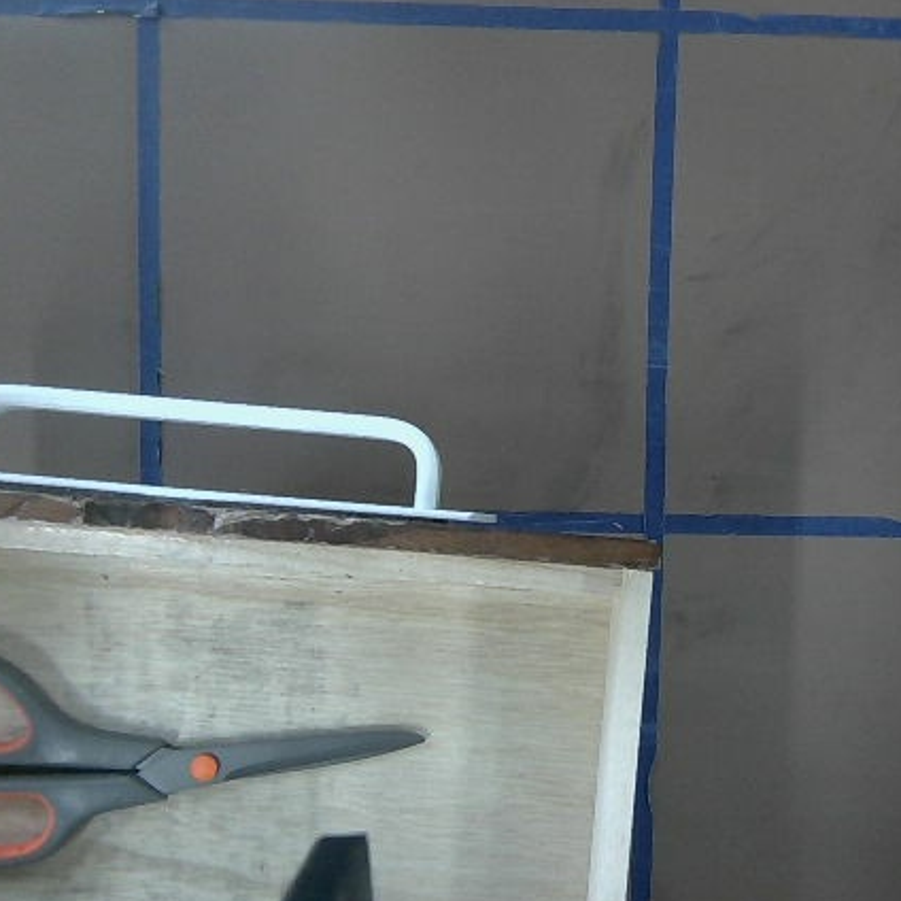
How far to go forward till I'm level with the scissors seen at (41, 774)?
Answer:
7.7 inches
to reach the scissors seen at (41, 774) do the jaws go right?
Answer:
no
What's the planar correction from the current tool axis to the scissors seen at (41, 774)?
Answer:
left by 8.4 inches, then down by 2.5 inches
